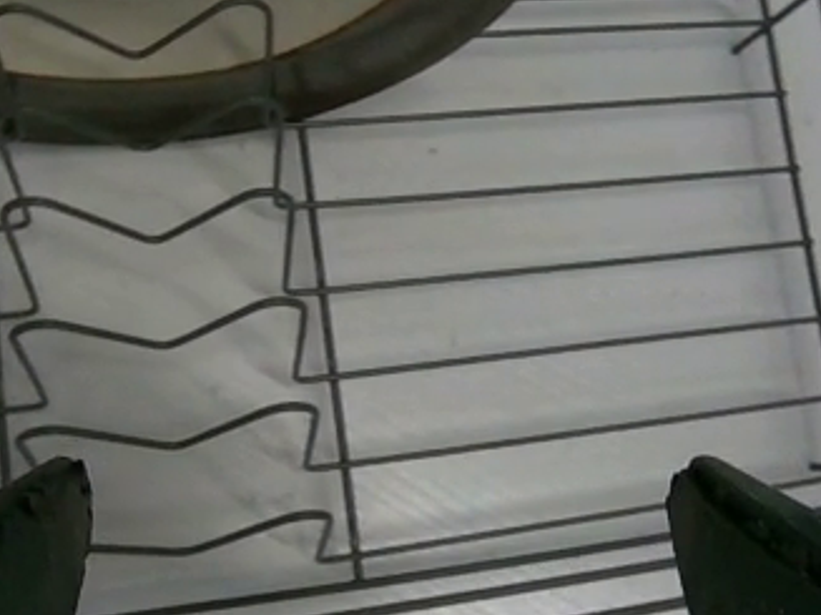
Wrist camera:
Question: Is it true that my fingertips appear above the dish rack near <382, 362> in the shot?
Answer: No.

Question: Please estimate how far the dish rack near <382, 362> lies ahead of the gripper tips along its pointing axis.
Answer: About 146 millimetres.

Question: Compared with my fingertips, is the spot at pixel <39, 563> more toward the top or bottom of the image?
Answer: Bottom.

